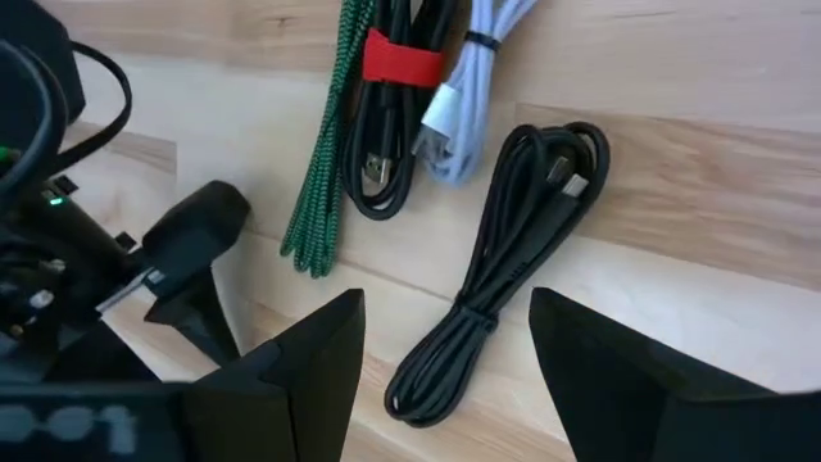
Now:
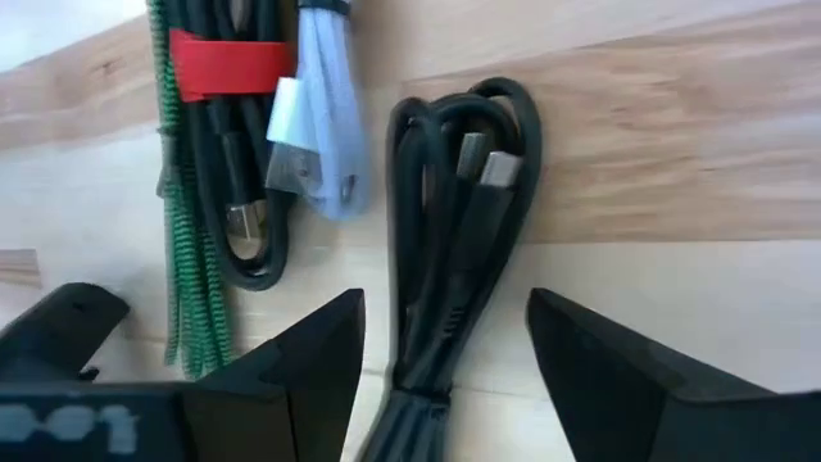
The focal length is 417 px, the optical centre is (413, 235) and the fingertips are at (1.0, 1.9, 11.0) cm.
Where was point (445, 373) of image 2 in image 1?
[501, 305]
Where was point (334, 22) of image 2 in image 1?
[488, 56]
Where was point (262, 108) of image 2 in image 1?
[415, 96]
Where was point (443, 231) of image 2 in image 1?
[527, 212]
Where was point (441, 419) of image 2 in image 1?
[489, 332]
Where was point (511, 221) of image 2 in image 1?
[572, 219]
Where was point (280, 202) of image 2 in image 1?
[410, 162]
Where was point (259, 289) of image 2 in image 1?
[374, 219]
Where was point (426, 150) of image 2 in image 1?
[533, 163]
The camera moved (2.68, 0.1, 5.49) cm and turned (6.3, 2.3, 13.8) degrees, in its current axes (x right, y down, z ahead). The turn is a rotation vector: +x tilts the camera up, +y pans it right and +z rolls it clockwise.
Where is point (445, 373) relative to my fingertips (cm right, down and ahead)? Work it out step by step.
Same point in image 1: (501, 305)
Lens distortion: small
Without the rotation = (501, 305) rotated by (-6.3, -2.3, -13.8) degrees = (505, 330)
Disparity in x = 505 − 445 = 60 px
Pixels from centre = 505 − 413 = 92 px
Depth = (focal length × move right − pixels from centre × move ahead) ÷ disparity = (417 × 2.68 − 92 × 5.49) ÷ 60 = (1117.56 − 505.08) ÷ 60 = 612.48 ÷ 60 = 10.2 cm
Right of the camera = (x − centre x) × depth ÷ focal length = (445 − 413) × 10.2 ÷ 417 = 0.8 cm
Down from the camera = (y − centre y) × depth ÷ focal length = (373 − 235) × 10.2 ÷ 417 = 3.4 cm
From the fingertips = (right, down, depth) − fingertips = (0.8, 3.4, 10.2) − (1.0, 1.9, 11.0) = (-0.2, 1.5, -0.8) cm
Would the fingertips close on that exact spot? maybe
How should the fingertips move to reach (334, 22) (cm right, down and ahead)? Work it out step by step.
Same point in image 1: (488, 56)
Lens distortion: small
Without the rotation = (488, 56) rotated by (-6.3, -2.3, -13.8) degrees = (431, 98)
Disparity in x = 431 − 334 = 97 px
Pixels from centre = 431 − 413 = 18 px
Depth = (focal length × move right − pixels from centre × move ahead) ÷ disparity = (417 × 2.68 − 18 × 5.49) ÷ 97 = (1117.56 − 98.82) ÷ 97 = 1018.74 ÷ 97 = 10.5 cm
Right of the camera = (x − centre x) × depth ÷ focal length = (334 − 413) × 10.5 ÷ 417 = -2.0 cm
Down from the camera = (y − centre y) × depth ÷ focal length = (22 − 235) × 10.5 ÷ 417 = -5.4 cm
From the fingertips = (right, down, depth) − fingertips = (-2.0, -5.4, 10.5) − (1.0, 1.9, 11.0) = (-3.0, -7.3, -0.5) cm
Would the fingertips close on that exact spot? no
